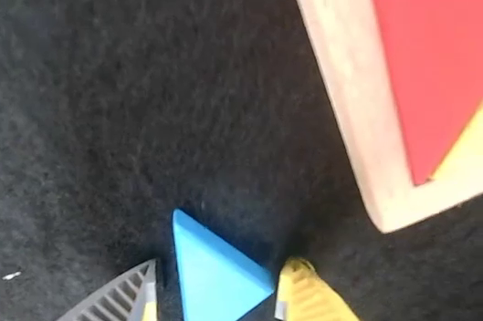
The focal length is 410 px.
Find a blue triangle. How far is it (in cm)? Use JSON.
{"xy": [224, 284], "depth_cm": 12.1}
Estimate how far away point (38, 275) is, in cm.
12.3
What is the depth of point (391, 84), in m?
0.092
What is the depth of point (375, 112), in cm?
9.5
